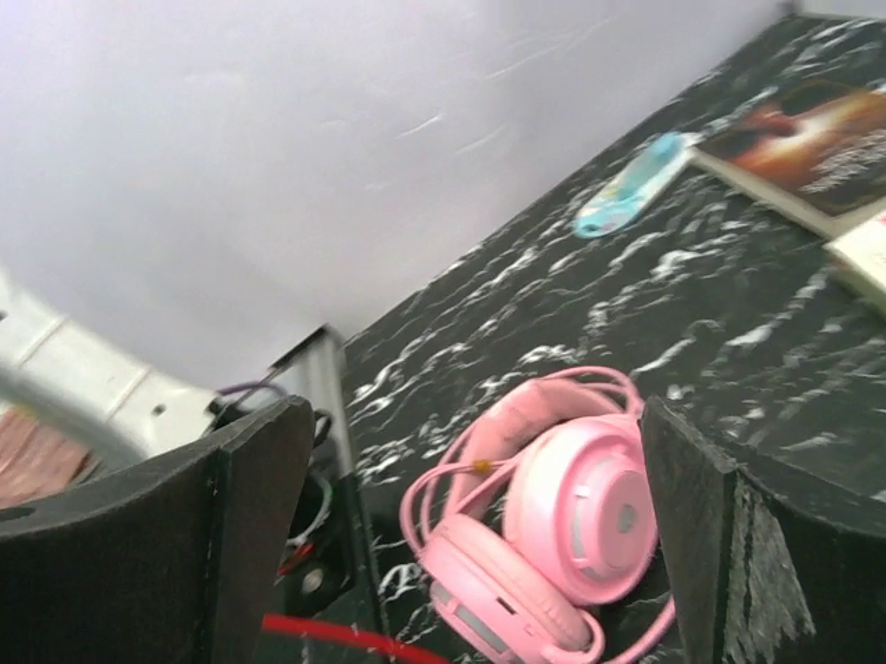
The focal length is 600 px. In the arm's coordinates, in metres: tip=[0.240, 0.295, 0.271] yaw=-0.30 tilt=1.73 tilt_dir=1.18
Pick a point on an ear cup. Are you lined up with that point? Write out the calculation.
Ear cup: at (579, 511)
Going straight down, the gripper lands: below the picture
Offset right in the picture ≈ -0.040 m
Offset up in the picture ≈ 0.080 m
Picture right, in the arm's axes = (cos(yaw), sin(yaw)) = (cos(-0.30), sin(-0.30)) = (0.955, -0.296)
Picture up, in the arm's axes = (-sin(yaw), cos(yaw)) = (0.296, 0.955)
Move = offset right × picture right + offset up × picture up = -0.040 × (0.955, -0.296) + 0.080 × (0.296, 0.955) = (-0.015, 0.088) m
New position = tip + move = (0.240, 0.295) + (-0.015, 0.088) = (0.225, 0.383) m
Distance to move = √((-0.015)² + 0.088²) = 0.089 m
Lined up (within 0.02 m)? 0.089 ≥ 0.02, so no
